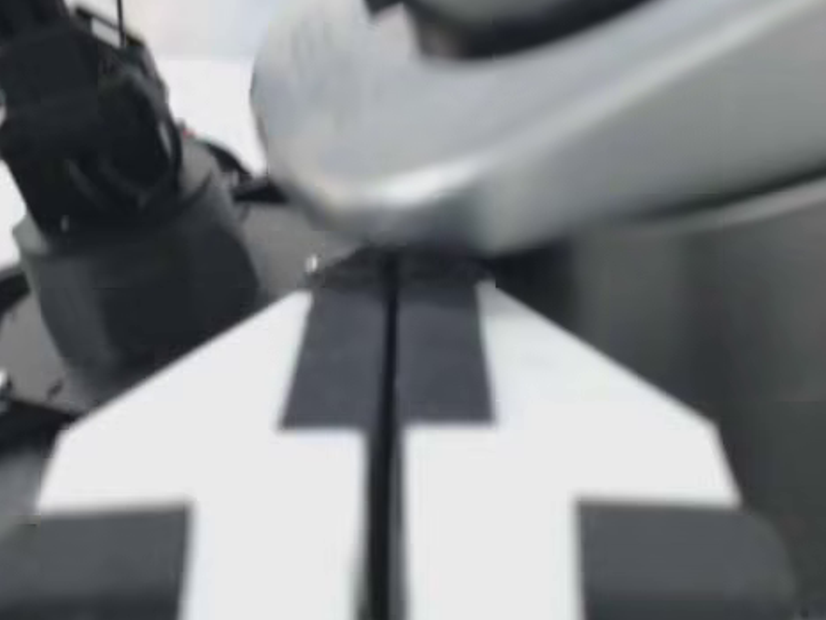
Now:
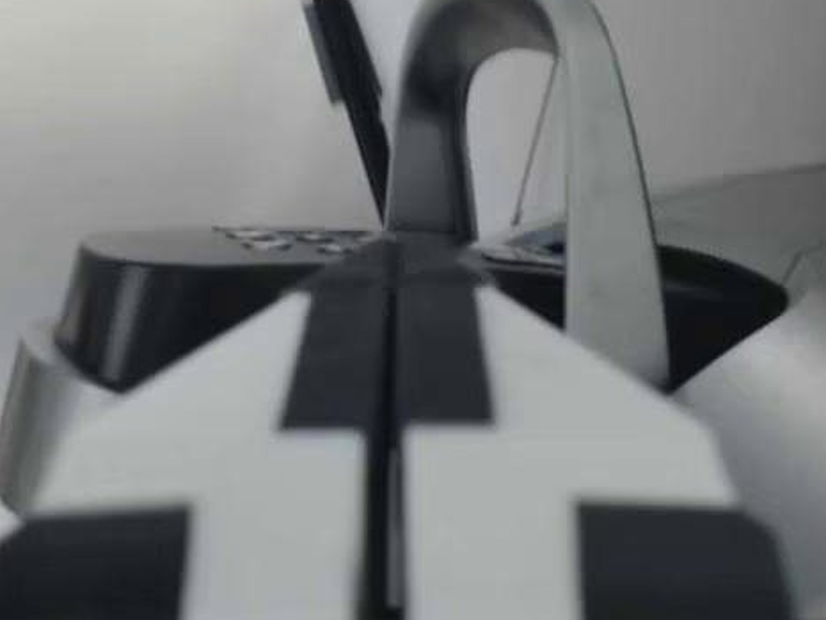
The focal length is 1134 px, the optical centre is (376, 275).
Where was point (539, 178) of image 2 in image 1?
out of view
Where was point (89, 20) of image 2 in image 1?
out of view
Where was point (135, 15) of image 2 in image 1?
out of view
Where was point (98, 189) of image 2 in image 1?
out of view
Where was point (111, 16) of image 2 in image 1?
out of view
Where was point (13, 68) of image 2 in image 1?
out of view
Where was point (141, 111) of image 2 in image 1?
out of view
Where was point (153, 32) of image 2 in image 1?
out of view
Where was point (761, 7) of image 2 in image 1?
out of view
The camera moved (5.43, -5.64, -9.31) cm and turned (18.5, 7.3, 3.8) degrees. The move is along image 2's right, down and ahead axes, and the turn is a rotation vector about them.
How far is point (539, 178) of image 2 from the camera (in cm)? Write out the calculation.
Match in image 1: out of view, so can't triangulate
Depth ≈ 68.1 cm
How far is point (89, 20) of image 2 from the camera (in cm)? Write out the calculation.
Match in image 1: out of view, so can't triangulate
Depth ≈ 93.6 cm
